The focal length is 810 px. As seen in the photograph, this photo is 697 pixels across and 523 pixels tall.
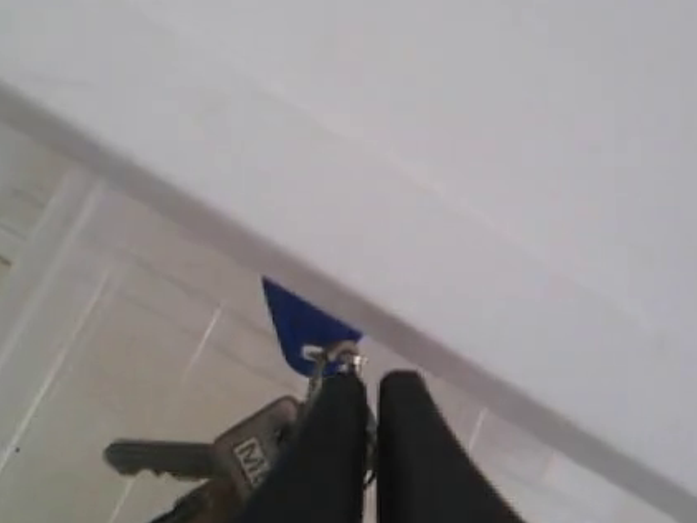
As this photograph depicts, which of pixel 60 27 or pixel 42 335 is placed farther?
pixel 42 335

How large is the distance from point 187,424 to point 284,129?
0.236m

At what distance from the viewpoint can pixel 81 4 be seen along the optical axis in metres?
0.112

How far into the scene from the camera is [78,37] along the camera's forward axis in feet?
0.363

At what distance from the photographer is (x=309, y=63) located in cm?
12.1

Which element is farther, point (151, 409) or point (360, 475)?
point (151, 409)

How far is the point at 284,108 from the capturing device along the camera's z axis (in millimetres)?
116

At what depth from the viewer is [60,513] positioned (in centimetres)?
31.4

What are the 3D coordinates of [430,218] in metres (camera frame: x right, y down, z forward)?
(0.012, -0.006, 0.119)

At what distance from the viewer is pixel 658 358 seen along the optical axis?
0.408ft

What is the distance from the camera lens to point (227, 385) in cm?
33.7

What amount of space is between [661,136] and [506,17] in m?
0.033

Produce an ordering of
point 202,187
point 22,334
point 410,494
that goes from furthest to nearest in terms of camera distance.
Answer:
point 22,334 > point 202,187 > point 410,494

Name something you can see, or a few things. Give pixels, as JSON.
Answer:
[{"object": "fob", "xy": [299, 320]}, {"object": "keys", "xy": [184, 502]}]

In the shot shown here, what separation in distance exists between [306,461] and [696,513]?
0.073m

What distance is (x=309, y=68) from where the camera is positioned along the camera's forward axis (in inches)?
4.75

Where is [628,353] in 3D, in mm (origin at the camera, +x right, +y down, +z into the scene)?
(43, 14, 123)

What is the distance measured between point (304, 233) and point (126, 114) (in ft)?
0.095
